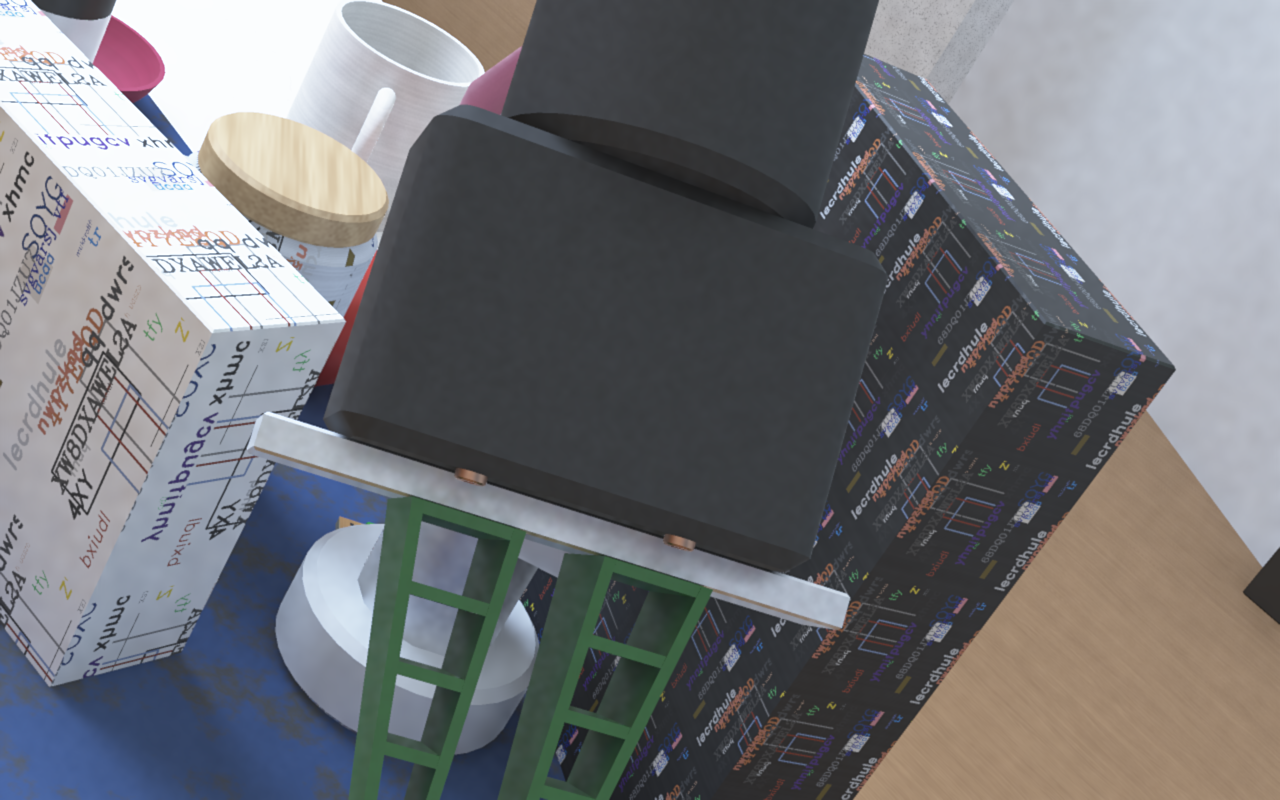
[INFO] the point at <758, 785> observed depth: 64 cm
[INFO] the point at <1242, 10> observed depth: 417 cm
[INFO] the point at <605, 621> depth value: 73 cm
